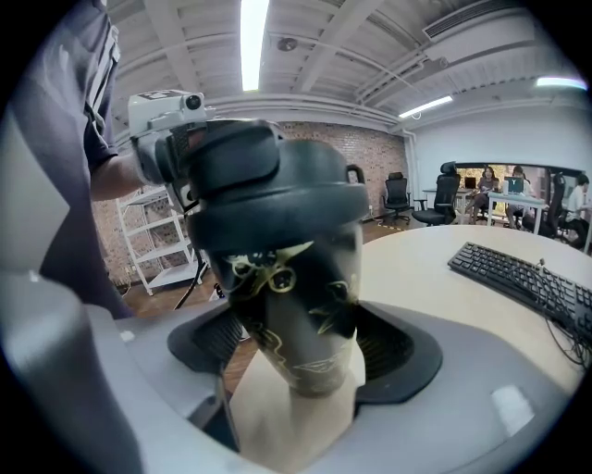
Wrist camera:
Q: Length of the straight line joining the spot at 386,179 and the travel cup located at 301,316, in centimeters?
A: 420 cm
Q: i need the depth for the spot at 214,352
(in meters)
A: 0.05 m
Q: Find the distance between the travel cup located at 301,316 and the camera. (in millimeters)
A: 55 mm
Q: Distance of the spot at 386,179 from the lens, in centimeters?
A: 323 cm
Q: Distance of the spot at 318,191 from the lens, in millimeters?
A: 44 mm
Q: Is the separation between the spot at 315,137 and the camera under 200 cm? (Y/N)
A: N
